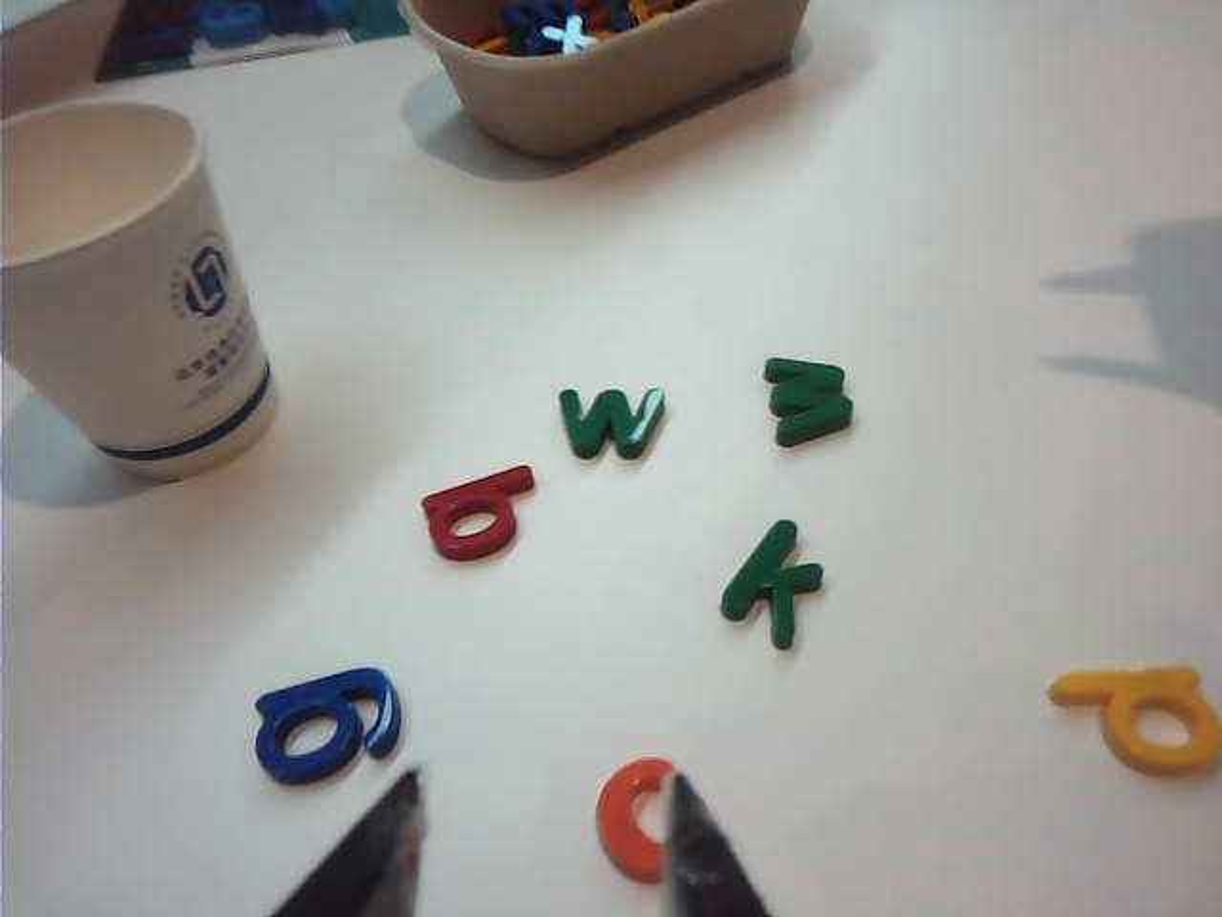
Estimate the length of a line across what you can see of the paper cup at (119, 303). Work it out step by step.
True span ≈ 10.4 cm
Endpoints: (61, 106), (171, 478)
Span in pixels = √((171 − 61)² + (478 − 106)²) = 388 px
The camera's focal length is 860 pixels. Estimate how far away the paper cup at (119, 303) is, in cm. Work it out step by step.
Depth = focal length × true span ÷ span in pixels = 860 × 10.4 ÷ 388 = 23.1 cm
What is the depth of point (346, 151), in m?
0.374
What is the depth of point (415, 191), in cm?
35.2
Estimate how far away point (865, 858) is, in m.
0.181
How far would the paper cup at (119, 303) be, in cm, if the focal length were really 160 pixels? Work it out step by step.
Depth = focal length × true span ÷ span in pixels = 160 × 10.4 ÷ 388 = 4.3 cm
